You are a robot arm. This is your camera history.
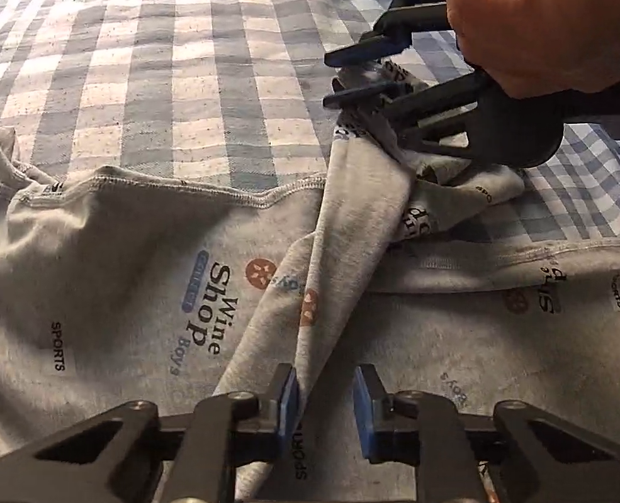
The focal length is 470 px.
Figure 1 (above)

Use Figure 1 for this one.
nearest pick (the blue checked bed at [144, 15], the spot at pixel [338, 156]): the spot at pixel [338, 156]
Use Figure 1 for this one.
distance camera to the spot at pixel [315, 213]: 0.24 m
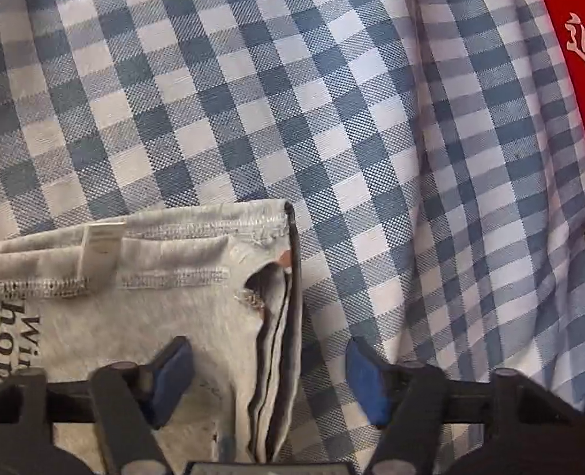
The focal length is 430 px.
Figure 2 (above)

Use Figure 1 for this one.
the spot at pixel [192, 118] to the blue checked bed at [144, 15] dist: 0.16 m
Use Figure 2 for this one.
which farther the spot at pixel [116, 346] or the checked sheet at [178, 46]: the checked sheet at [178, 46]
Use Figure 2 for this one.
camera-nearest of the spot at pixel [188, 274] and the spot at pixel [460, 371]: the spot at pixel [188, 274]
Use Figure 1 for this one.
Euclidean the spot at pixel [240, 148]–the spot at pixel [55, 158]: 0.12 m
